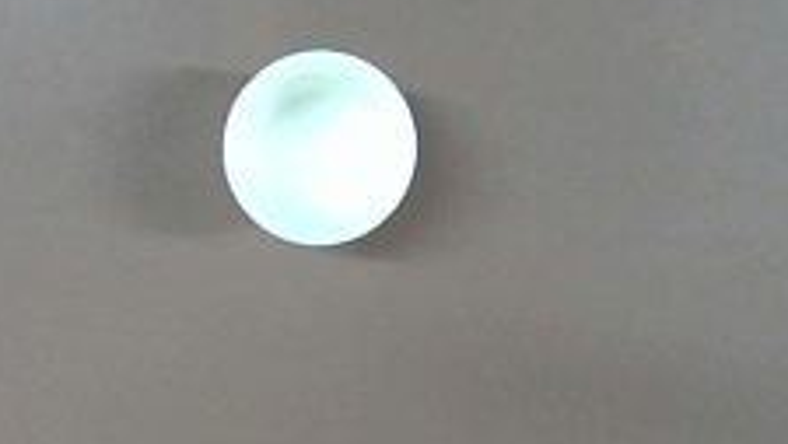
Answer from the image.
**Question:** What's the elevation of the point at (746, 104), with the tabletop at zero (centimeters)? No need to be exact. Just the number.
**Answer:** 0

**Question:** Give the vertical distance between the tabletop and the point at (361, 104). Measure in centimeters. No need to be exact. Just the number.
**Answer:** 8

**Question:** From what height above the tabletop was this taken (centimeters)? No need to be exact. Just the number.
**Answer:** 63

